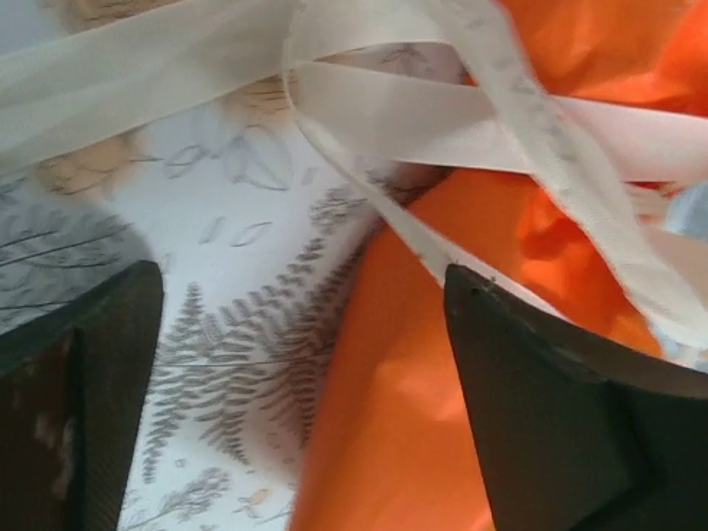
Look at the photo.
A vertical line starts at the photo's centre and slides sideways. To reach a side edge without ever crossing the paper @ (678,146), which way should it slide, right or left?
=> left
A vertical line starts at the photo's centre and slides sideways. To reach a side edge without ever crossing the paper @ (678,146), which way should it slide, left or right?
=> left
